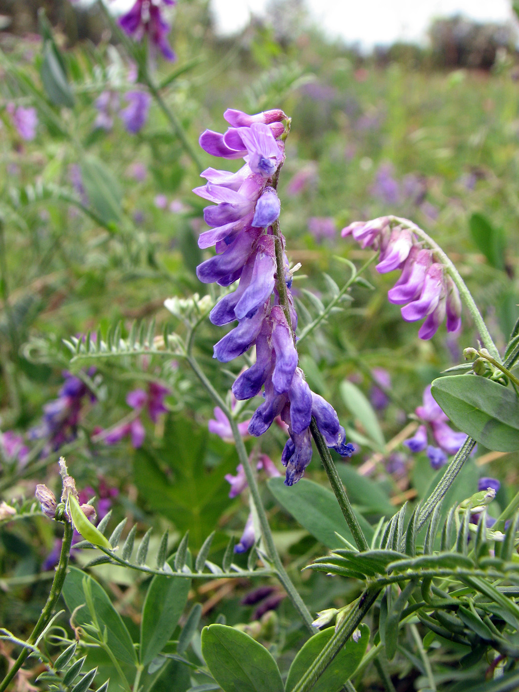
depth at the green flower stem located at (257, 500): 16 cm
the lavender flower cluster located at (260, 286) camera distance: 13 cm
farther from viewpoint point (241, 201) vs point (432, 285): point (432, 285)
